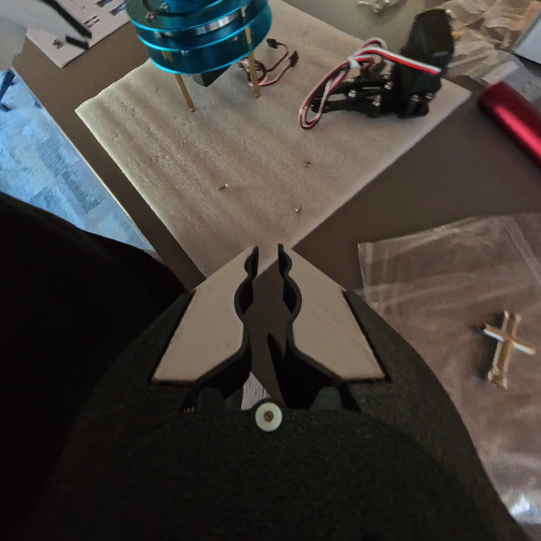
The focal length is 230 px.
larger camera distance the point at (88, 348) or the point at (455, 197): The point at (455, 197)
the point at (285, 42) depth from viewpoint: 0.26m
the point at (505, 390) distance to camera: 0.13m
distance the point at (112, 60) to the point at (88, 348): 0.37m
